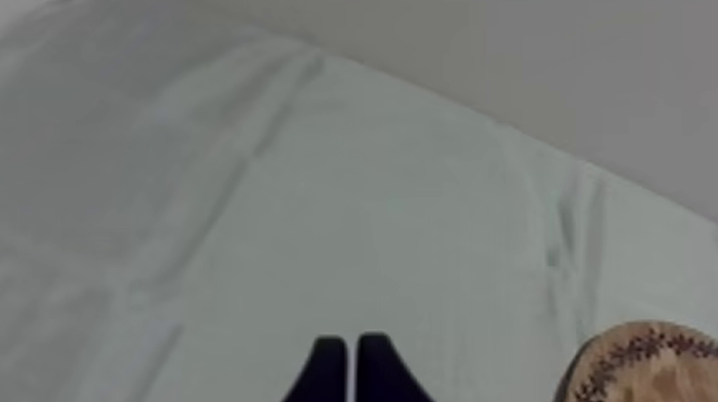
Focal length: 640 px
**please estimate depth for the point at (x=399, y=300)
Use mm. Leave out the unit.**
405

**distance from camera to the point at (x=176, y=2) (mm)? Leave out the unit.**
646

**Does the point at (x=14, y=55) or the point at (x=371, y=53) sit farther from the camera?**
point at (x=371, y=53)

**How much deeper does the point at (x=272, y=23) sit in the image than the point at (x=603, y=328) (mm)? Leave out the unit.**
212

**Taking depth into account, what's the distance between the point at (x=399, y=300) and the point at (x=272, y=23) (mm)? Leave out the unit.**
376

**Depth of the point at (x=239, y=224) from the viewer (mm)? Leave out the unit.**
413

**What's the straight distance from the point at (x=176, y=2) over to the point at (x=14, y=55) (mm)? Leave out the unit.**
210

